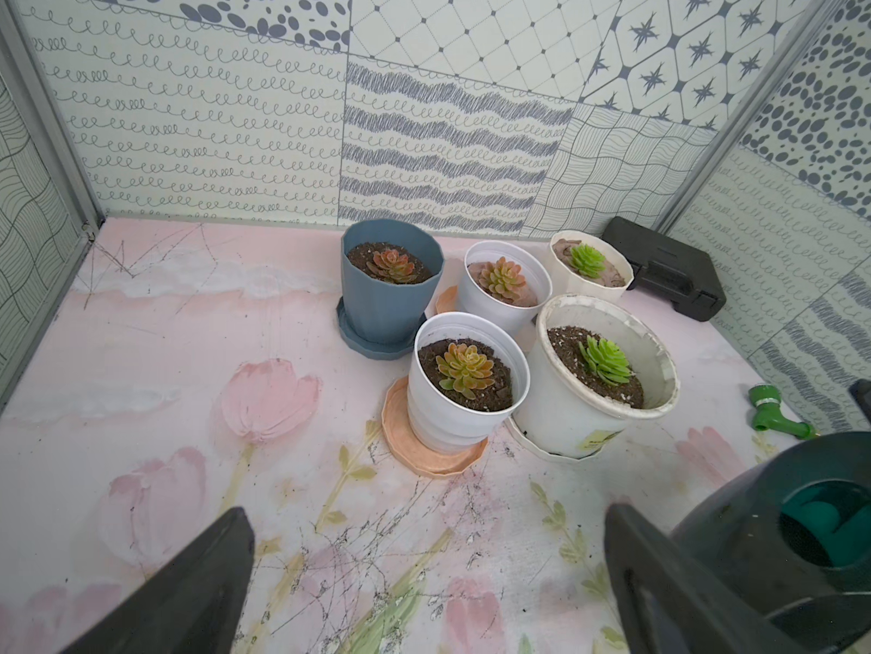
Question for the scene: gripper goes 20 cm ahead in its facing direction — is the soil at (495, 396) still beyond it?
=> Yes
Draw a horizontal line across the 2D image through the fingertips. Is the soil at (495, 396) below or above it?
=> Above
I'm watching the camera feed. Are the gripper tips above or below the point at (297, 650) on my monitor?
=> Above
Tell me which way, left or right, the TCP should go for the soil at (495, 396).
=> Right
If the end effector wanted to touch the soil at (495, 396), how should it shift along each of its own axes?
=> Right by 7.3 cm; down by 16.4 cm; forward by 25.9 cm
